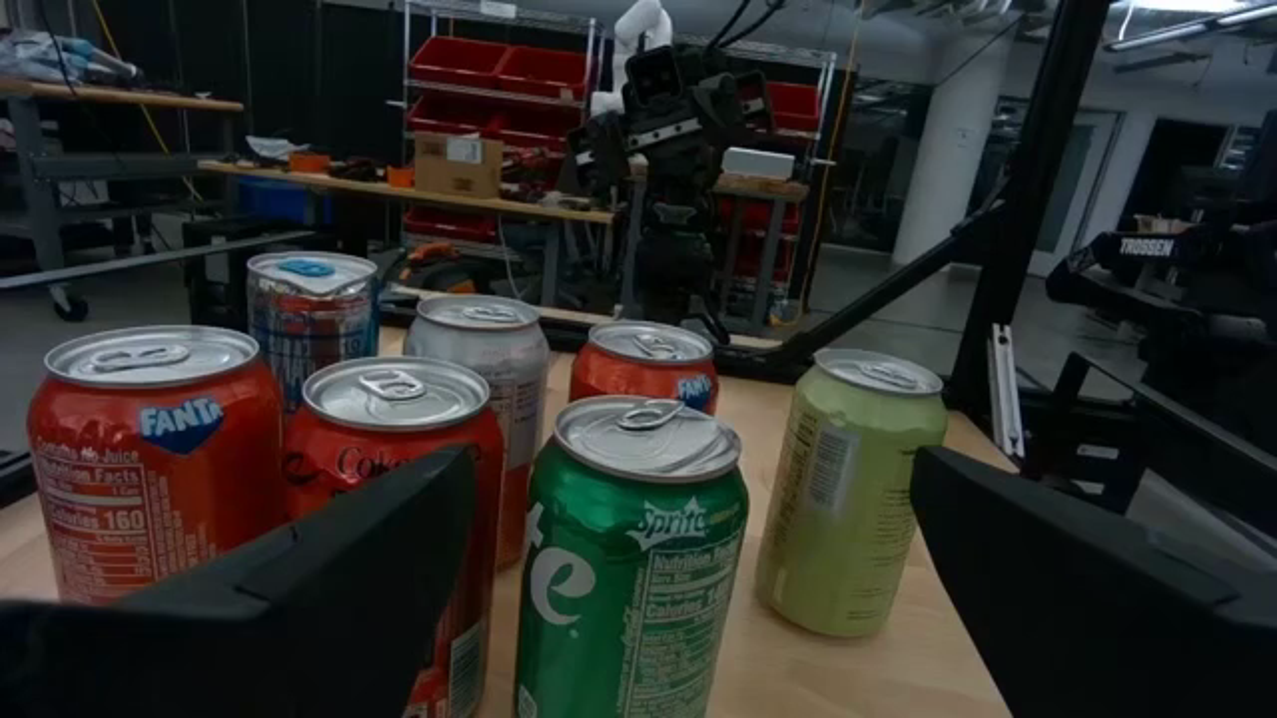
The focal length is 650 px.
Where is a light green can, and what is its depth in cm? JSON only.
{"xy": [866, 411], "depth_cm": 27.4}
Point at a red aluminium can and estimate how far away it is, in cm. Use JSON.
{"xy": [641, 359], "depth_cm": 26.5}
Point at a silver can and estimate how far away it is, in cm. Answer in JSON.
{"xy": [475, 332], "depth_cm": 27.4}
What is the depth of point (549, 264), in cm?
293.8
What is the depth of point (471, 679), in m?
0.225
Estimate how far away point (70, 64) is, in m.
2.858
